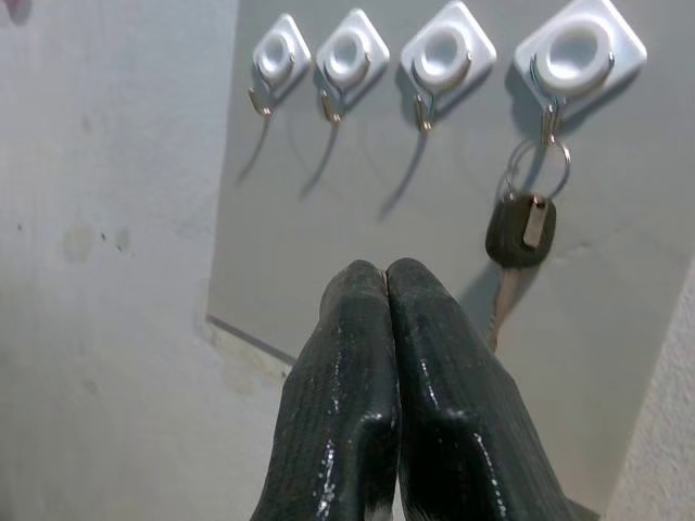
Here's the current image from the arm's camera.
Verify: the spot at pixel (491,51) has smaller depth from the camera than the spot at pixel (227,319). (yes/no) Yes.
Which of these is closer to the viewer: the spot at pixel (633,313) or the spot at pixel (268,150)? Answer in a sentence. The nearer one is the spot at pixel (633,313).
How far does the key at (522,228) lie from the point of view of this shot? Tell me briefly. Close to 19.3 cm.
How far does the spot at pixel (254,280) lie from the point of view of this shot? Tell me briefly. 32.7 cm or so.
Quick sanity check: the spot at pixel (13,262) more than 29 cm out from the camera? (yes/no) Yes.
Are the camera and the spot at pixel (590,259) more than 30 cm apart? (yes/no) No.
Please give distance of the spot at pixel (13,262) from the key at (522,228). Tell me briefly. Close to 68.6 cm.
